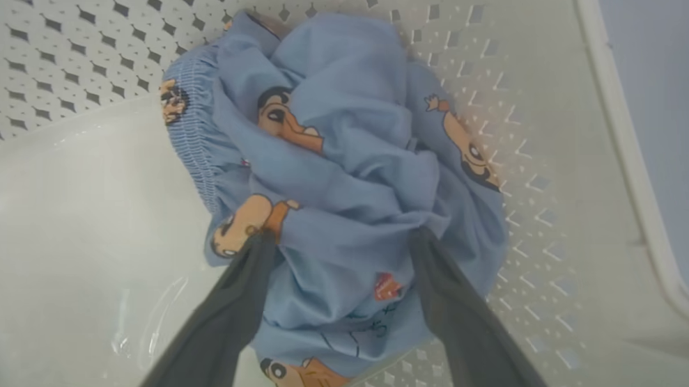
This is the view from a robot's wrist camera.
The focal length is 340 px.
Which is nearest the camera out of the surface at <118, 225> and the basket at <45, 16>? basket at <45, 16>
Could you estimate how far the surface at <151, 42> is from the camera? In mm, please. 126
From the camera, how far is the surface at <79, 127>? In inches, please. 6.3
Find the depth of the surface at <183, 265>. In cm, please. 18.6
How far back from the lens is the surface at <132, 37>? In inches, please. 4.8
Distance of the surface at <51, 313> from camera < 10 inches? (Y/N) Y.
